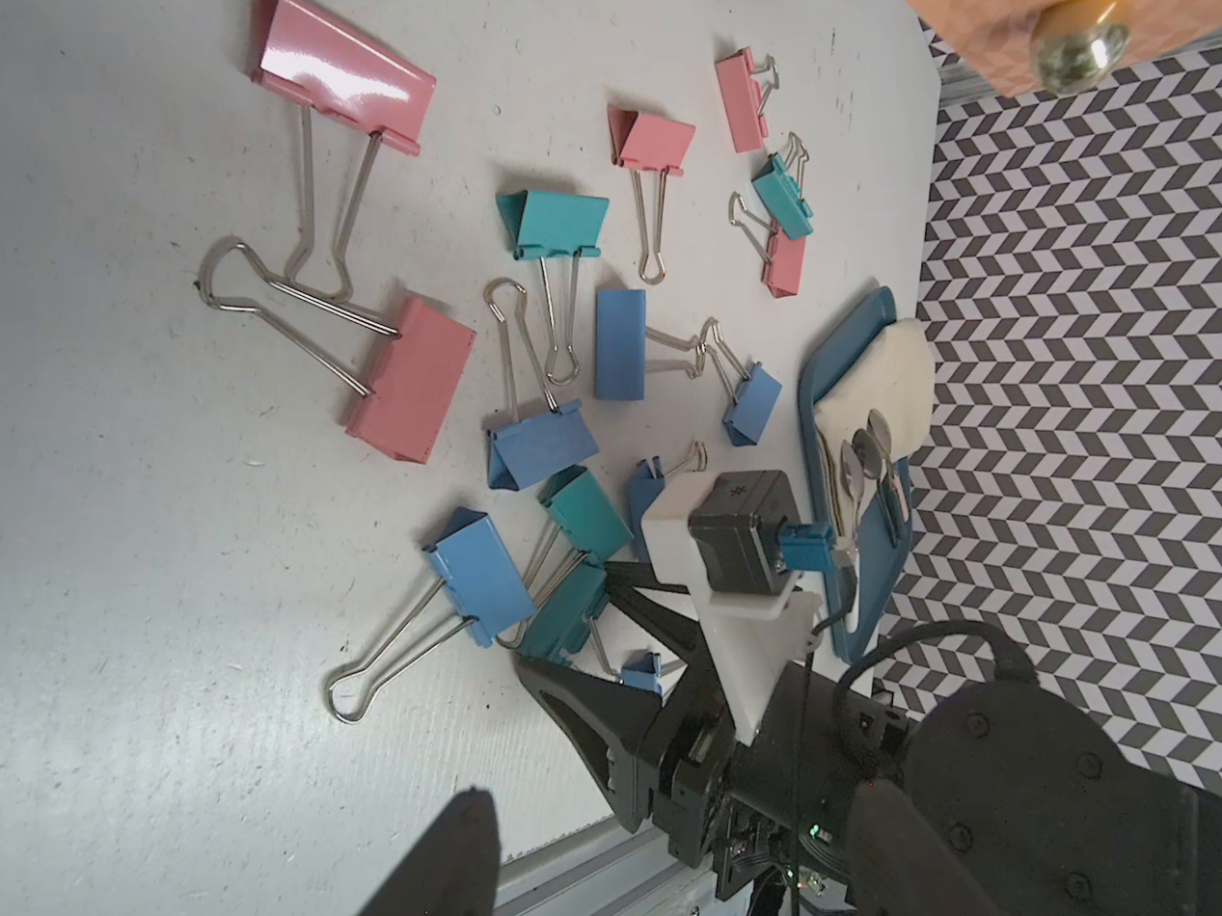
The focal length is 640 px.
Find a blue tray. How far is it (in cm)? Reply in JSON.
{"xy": [830, 360], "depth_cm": 57.3}
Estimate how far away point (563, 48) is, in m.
0.300
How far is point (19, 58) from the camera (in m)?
0.157
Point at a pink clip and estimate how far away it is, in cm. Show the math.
Position in the image: (322, 67)
Endpoints: (322, 112), (360, 34)
Apparent size = sqrt((360 - 322)^2 + (112 - 34)^2) = 87 px
Real size: about 2.6 cm
Distance from the camera = focal length * real size / apparent size = 640 * 2.6 / 87 = 19.1 cm
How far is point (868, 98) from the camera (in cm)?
62.7
